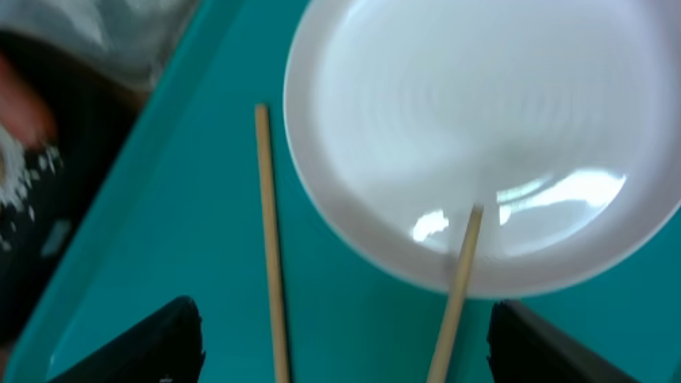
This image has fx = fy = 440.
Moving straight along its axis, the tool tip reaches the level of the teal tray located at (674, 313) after 2.7 inches.
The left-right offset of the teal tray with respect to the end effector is 5.4 inches to the right.
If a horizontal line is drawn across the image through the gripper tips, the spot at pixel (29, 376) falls below it.
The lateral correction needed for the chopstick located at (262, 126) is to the left.
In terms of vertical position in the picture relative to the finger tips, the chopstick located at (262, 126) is further up.
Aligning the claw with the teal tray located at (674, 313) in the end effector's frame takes 5.4 inches to the right and 2.5 inches down.
